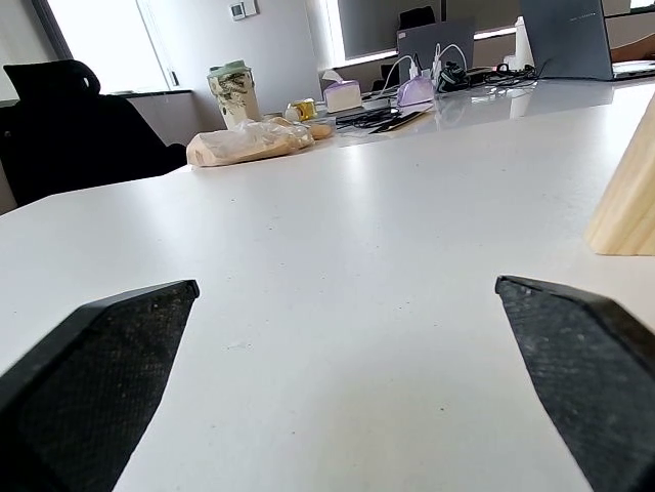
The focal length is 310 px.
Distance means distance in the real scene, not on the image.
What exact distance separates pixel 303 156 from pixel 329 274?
383 millimetres

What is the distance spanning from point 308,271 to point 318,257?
17mm

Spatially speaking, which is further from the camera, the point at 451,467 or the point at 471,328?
the point at 471,328

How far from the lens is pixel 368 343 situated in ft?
0.435

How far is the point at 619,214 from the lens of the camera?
0.486 feet

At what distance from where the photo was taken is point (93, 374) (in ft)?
0.197

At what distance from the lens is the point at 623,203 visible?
0.480 ft

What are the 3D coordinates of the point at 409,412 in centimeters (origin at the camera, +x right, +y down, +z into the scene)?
(2.4, 4.9, 10.3)

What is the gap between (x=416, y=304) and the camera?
15.0cm

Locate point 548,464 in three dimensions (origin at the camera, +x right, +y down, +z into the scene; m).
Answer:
(0.056, 0.053, 0.082)

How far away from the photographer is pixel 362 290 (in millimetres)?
166

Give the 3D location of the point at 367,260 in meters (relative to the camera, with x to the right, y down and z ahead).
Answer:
(0.020, -0.003, 0.192)

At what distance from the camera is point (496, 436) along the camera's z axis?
0.091 m

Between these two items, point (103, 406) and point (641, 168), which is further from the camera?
point (641, 168)

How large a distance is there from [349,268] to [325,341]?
61 mm

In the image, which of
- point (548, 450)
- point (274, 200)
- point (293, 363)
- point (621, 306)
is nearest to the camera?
point (621, 306)

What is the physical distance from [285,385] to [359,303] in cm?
5.5

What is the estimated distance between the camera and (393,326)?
140 mm

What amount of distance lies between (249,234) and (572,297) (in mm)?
233

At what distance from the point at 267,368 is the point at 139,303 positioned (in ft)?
0.221

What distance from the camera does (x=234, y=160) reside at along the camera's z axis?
1.715ft

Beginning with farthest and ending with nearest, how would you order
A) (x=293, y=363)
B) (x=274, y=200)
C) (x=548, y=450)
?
(x=274, y=200), (x=293, y=363), (x=548, y=450)
